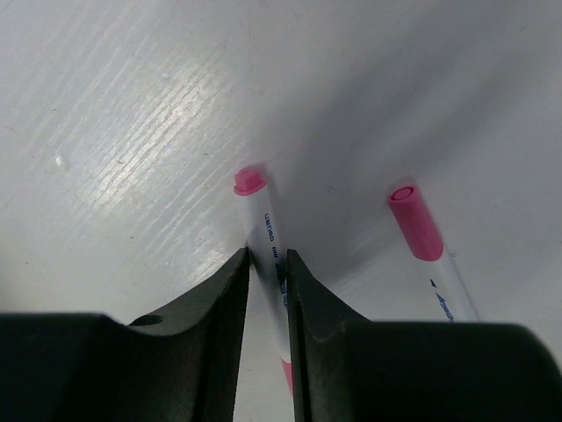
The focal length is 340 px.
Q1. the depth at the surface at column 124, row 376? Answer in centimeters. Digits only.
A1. 3.7

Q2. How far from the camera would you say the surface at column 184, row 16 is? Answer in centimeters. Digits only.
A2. 11.2

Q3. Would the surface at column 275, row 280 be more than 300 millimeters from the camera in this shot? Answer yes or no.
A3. No

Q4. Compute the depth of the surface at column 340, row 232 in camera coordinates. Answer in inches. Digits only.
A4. 5.6

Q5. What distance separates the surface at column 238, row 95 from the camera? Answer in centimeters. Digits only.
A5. 12.1

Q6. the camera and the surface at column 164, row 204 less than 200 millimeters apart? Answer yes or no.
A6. Yes

